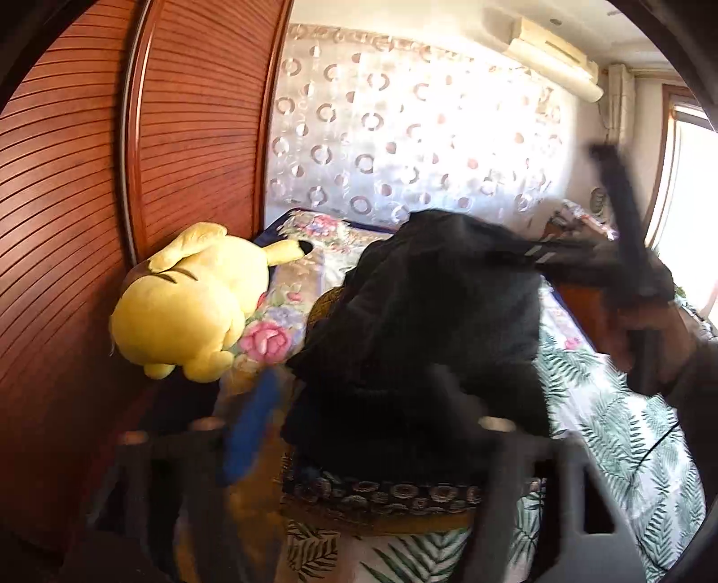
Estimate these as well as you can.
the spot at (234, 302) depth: 45.7 cm
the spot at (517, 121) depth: 134.1 cm
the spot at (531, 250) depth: 20.4 cm
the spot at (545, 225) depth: 169.9 cm
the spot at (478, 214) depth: 175.9 cm
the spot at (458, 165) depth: 160.5 cm
